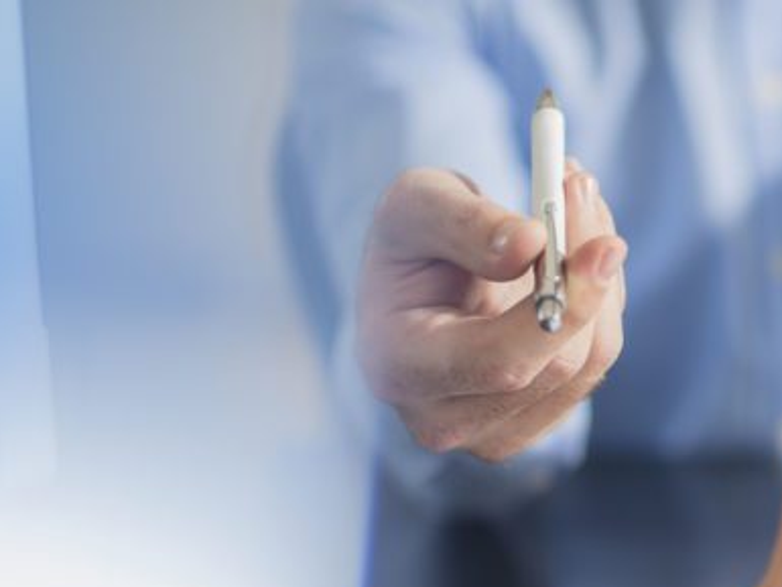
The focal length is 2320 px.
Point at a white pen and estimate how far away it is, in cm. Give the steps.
Pixel: (549, 210)
Opposite edges: (547, 90), (551, 330)
Apparent size = sqrt((551 - 547)^2 + (330 - 90)^2) = 240 px
Actual size ≈ 8.7 cm
Distance = focal length * actual size / apparent size = 2320 * 8.7 / 240 = 84.1 cm
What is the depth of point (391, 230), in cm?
94.9
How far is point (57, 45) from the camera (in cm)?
92.8
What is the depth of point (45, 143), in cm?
91.1
